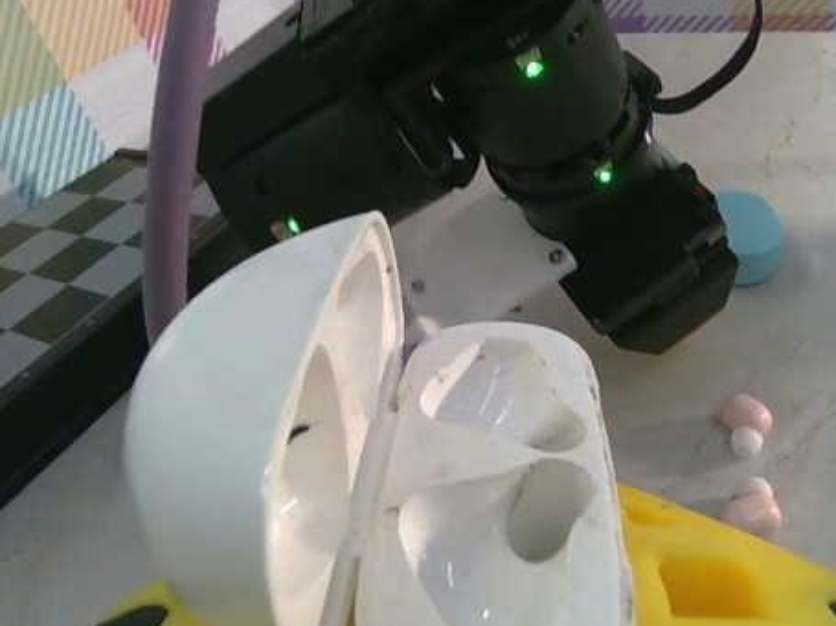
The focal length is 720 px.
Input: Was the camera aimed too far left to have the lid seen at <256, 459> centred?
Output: No.
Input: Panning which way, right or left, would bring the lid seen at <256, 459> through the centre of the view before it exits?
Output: Left.
